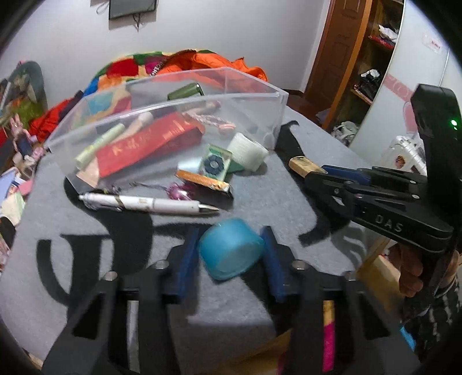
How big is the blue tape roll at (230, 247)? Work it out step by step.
Actual span ~ 3.6 cm
Edges: (204, 265), (254, 231)
Span in the image = sqrt((254 - 204)**2 + (265 - 231)**2) = 60 px
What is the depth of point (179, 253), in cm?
8.9
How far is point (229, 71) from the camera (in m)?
0.258
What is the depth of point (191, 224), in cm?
13.9
